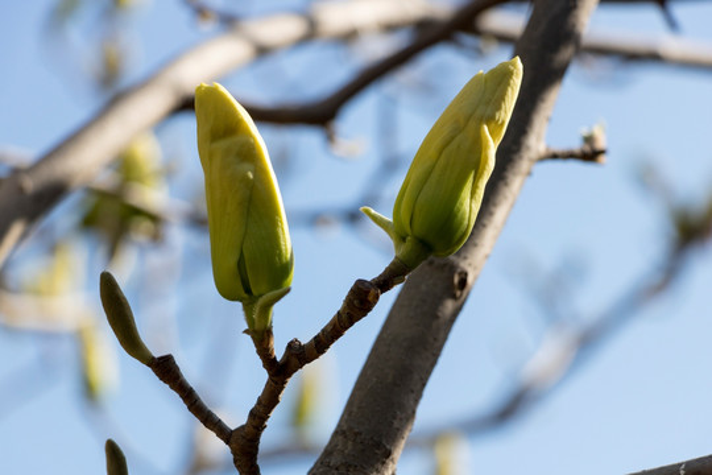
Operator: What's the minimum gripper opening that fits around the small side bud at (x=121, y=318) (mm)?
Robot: 6 mm
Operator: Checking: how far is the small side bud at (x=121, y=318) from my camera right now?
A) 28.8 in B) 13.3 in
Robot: B
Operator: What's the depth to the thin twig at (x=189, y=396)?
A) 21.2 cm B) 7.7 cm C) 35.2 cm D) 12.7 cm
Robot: C
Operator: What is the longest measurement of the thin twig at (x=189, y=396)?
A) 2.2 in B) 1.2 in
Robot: B
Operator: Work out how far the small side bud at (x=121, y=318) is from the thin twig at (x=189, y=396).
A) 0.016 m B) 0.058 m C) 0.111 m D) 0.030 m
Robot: D
